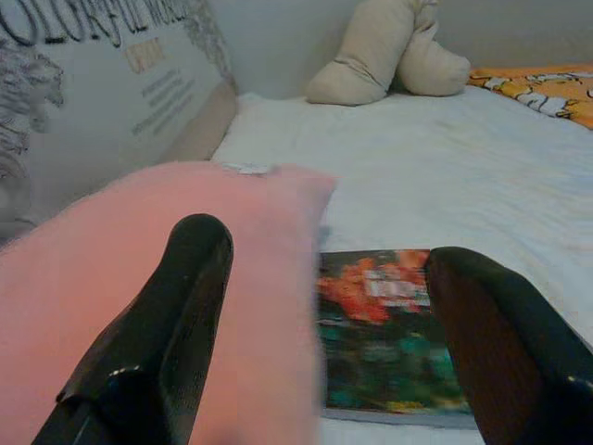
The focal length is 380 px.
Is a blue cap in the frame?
no
Check if the point at <51, 194> is closer to camera than the point at <32, 325>.
no
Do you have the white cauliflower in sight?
no
Depth estimate for the point at <70, 109>, please. Use centimeters.
approximately 42.5 cm
pillow visible?
yes
